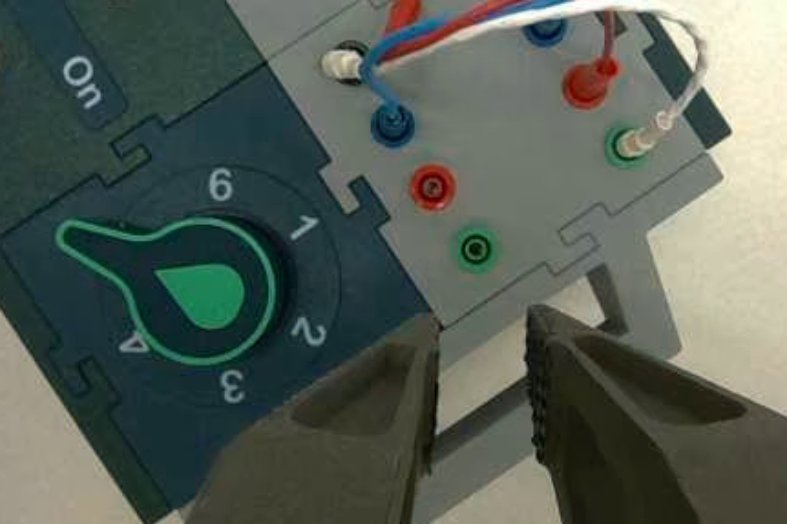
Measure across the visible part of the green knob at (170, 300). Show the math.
Actual size ≈ 3.7 cm
Edges: (168, 228), (172, 359)
Apparent size = sqrt((172 - 168)^2 + (359 - 228)^2) = 131 px
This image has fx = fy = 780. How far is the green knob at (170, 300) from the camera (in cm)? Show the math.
Depth = focal length * actual size / apparent size = 780 * 3.7 / 131 = 22.0 cm
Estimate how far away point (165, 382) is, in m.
0.235
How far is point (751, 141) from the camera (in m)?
0.328
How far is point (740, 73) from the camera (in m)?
0.329
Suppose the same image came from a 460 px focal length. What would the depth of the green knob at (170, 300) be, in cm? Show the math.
Depth = focal length * actual size / apparent size = 460 * 3.7 / 131 = 13.0 cm
